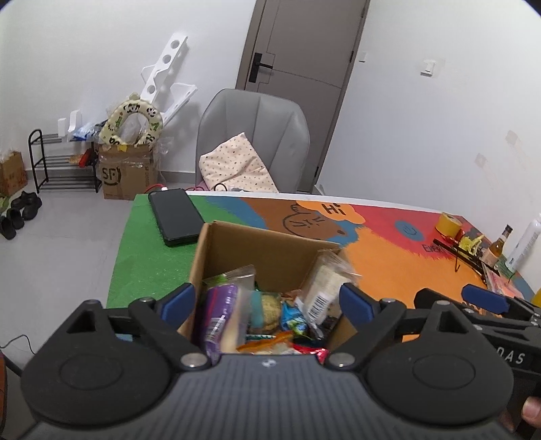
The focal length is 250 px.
the purple packet at [218, 315] depth value: 20 cm
farther object (the surface at [354, 319] | the box at [267, 244]): the box at [267, 244]
the surface at [262, 162] observed depth: 109 cm
the surface at [162, 293] depth value: 29 cm
the surface at [86, 60] range from camera: 115 cm
depth at the surface at [217, 306]: 21 cm
